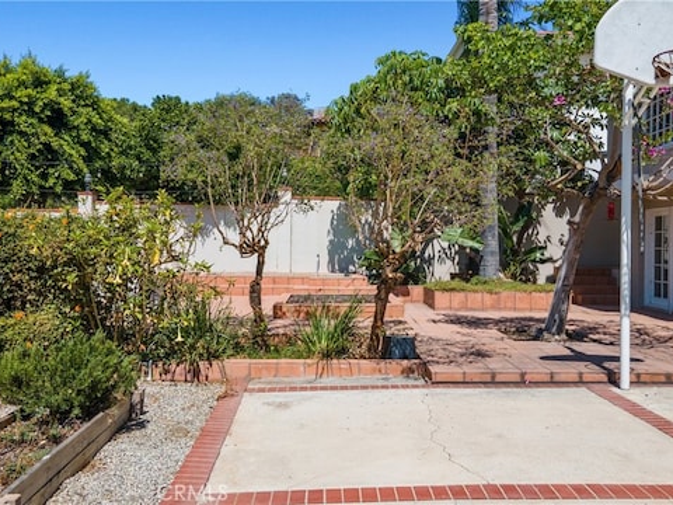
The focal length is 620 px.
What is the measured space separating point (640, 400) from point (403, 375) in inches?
98.7

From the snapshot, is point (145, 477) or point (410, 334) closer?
point (145, 477)

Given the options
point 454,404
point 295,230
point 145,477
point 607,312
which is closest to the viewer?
point 145,477

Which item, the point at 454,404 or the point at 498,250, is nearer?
the point at 454,404

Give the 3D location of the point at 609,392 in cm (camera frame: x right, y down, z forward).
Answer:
(292, 149, 660)

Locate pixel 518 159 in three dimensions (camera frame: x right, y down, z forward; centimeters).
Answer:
(357, -183, 1212)

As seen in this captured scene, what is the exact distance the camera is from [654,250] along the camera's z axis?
14147 millimetres

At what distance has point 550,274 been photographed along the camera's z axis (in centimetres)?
1672

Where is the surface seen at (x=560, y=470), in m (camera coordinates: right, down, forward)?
(1.58, 1.54, 4.35)

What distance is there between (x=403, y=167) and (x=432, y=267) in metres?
10.2

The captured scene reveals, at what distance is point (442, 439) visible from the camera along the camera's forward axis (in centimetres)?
502

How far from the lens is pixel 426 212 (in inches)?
305

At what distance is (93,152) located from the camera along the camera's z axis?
70.6 ft

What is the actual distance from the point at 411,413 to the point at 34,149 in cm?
1813

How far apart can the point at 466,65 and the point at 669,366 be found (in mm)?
4850

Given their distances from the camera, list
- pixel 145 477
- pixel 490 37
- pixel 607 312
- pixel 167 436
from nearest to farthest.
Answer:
pixel 145 477
pixel 167 436
pixel 490 37
pixel 607 312

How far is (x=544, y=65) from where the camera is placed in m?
7.98

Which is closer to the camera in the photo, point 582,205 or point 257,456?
point 257,456

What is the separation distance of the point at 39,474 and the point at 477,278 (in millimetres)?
11809

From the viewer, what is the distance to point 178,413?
19.2 ft

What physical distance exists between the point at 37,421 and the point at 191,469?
1.45m

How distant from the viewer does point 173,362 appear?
7.07 metres

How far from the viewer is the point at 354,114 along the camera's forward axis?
1222cm
